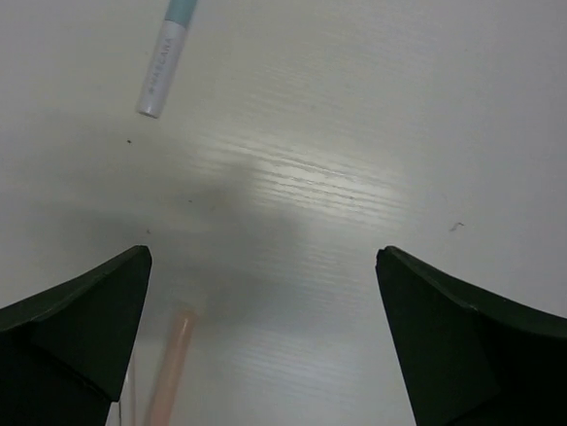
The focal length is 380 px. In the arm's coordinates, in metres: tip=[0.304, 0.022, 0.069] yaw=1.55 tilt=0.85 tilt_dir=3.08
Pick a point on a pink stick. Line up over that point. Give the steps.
Pink stick: at (171, 370)
Where the gripper would land: (257, 231)
Error right in the image ≈ -0.054 m
Error up in the image ≈ -0.086 m
Image right, in the arm's axes = (cos(yaw), sin(yaw)) = (cos(1.55), sin(1.55)) = (0.021, 1.000)
Image up, in the arm's axes = (-sin(yaw), cos(yaw)) = (-1.000, 0.021)
Move = error right × image right + error up × image up = -0.054 × (0.021, 1.000) + (-0.086) × (-1.000, 0.021) = (0.085, -0.056) m
New position = tip + move = (0.304, 0.022) + (0.085, -0.056) = (0.389, -0.034) m
Length of the move = √(0.085² + (-0.056)²) = 0.102 m
Lined up to begin with (within 0.02 m)? 0.102 ≥ 0.02, so no
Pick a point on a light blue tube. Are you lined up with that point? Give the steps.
Light blue tube: at (172, 42)
Where the gripper would land: (257, 231)
Error right in the image ≈ -0.050 m
Error up in the image ≈ 0.114 m
Image right, in the arm's axes = (cos(yaw), sin(yaw)) = (cos(1.55), sin(1.55)) = (0.021, 1.000)
Image up, in the arm's axes = (-sin(yaw), cos(yaw)) = (-1.000, 0.021)
Move = error right × image right + error up × image up = -0.050 × (0.021, 1.000) + 0.114 × (-1.000, 0.021) = (-0.115, -0.048) m
New position = tip + move = (0.304, 0.022) + (-0.115, -0.048) = (0.189, -0.026) m
Length of the move = √((-0.115)² + (-0.048)²) = 0.125 m
Lined up (within 0.02 m)? 0.125 ≥ 0.02, so no
